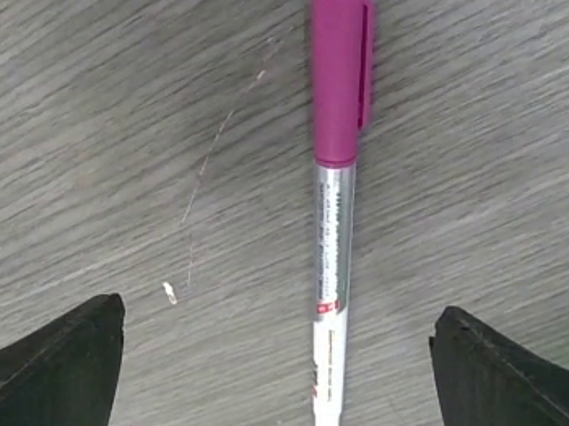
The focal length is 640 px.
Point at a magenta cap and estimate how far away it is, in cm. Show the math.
Position in the image: (340, 13)
Opposite edges: (312, 76), (371, 76)
Size in the image = 371 - 312 = 59 px
Actual size ~ 1.4 cm
Depth = focal length * actual size / size in the image = 640 * 1.4 / 59 = 15.2 cm
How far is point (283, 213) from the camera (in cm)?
18.3
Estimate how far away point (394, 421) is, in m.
0.23
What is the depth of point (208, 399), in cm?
22.5
